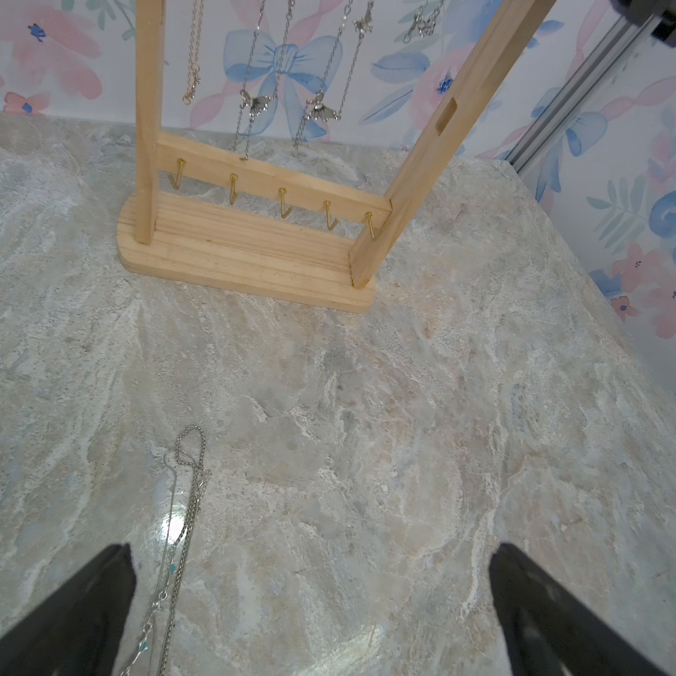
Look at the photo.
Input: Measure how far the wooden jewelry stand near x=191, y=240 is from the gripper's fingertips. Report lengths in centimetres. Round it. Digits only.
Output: 31
